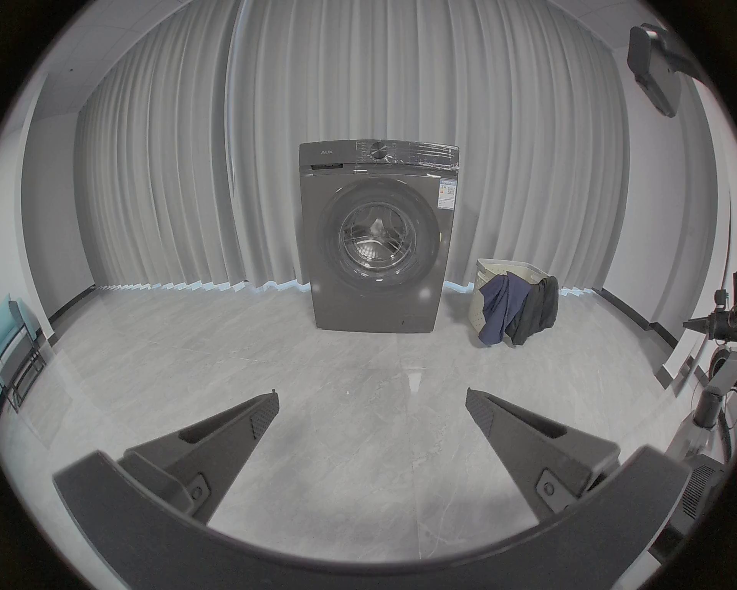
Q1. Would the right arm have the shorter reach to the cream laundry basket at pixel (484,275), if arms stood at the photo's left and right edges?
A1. Yes

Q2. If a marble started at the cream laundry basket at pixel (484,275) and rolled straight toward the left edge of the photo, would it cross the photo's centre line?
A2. Yes

